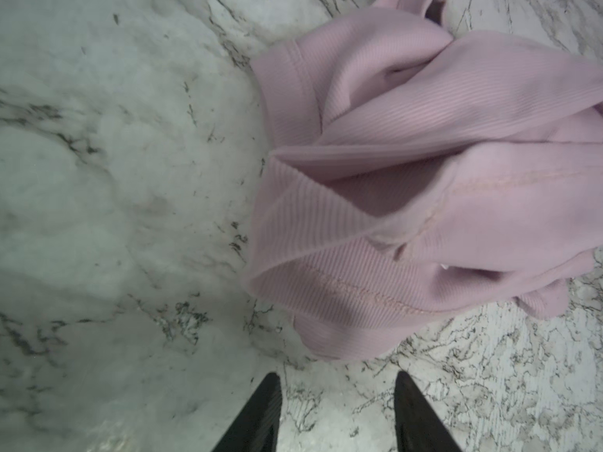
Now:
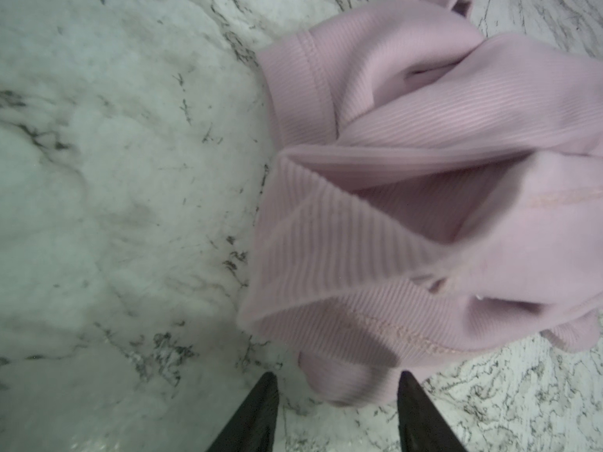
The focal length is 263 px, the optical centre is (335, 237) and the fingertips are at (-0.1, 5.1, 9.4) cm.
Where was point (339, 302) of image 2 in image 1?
[324, 274]
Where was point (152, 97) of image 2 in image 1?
[163, 104]
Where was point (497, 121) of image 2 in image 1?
[456, 116]
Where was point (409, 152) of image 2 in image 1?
[374, 148]
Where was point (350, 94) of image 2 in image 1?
[330, 99]
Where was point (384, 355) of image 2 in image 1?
[365, 318]
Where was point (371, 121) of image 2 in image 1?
[347, 122]
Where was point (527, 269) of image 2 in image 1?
[480, 242]
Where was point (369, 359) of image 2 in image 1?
[352, 320]
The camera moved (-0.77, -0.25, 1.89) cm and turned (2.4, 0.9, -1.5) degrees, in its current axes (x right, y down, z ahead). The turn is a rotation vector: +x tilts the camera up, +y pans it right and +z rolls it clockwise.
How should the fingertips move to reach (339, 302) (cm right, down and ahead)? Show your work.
In image 1: (324, 274)
Lens distortion: small
With the camera's turn undone = (324, 274) rotated by (-2.4, -0.9, 1.5) degrees = (319, 285)
Shift in x = 319 - 339 = -20 px
Pixels from centre = 319 - 335 = -16 px
Depth = (focal length · move right - pixels from centre · move ahead) / shift = (263 · (-0.77) - (-16) · 1.89) / (-20) = (-202.51 - (-30.24)) / (-20) = -172.27 / (-20) = 8.6 cm
Right of the camera = (x - centre x) · depth / focal length = (339 - 335) · 8.6 / 263 = 0.1 cm
Down from the camera = (y - centre y) · depth / focal length = (302 - 237) · 8.6 / 263 = 2.1 cm
Offset = (right, down, depth) - fingertips = (0.1, 2.1, 8.6) - (-0.1, 5.1, 9.4) = (0.2, -3.0, -0.8) cm
Between the fingers? no
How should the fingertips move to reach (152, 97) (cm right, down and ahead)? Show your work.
In image 1: (163, 104)
Lens distortion: small
With the camera's turn undone = (163, 104) rotated by (-2.4, -0.9, 1.5) degrees = (164, 112)
Shift in y = 112 - 97 = 15 px
Pixels from centre = 112 - 237 = -125 px
Depth = (focal length · move down - pixels from centre · move ahead) / shift = (263 · (-0.25) - (-125) · 1.89) / 15 = (-65.75 - (-236.25)) / 15 = 170.5 / 15 = 11.4 cm
Right of the camera ≈ -8.0 cm
Down from the camera ≈ -5.8 cm
Offset = (right, down, depth) - fingertips = (-8.0, -5.8, 11.4) - (-0.1, 5.1, 9.4) = (-7.9, -10.9, 2.0) cm
Between the fingers? no
